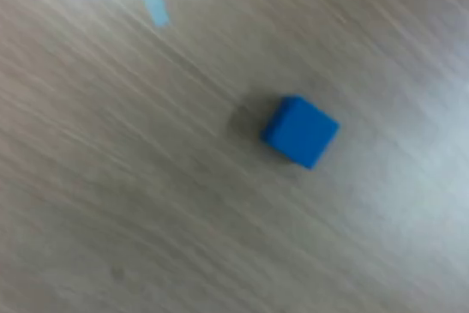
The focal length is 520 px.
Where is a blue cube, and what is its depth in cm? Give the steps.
Location: (300, 130)
Opposite edges: (284, 154), (315, 107)
Span in the image = sqrt((315 - 284)^2 + (154 - 107)^2) = 56 px
Real span ≈ 2.5 cm
Depth = focal length * real span / span in the image = 520 * 2.5 / 56 = 23.2 cm
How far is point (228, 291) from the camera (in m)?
0.28
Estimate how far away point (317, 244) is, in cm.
28.4
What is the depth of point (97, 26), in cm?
25.4
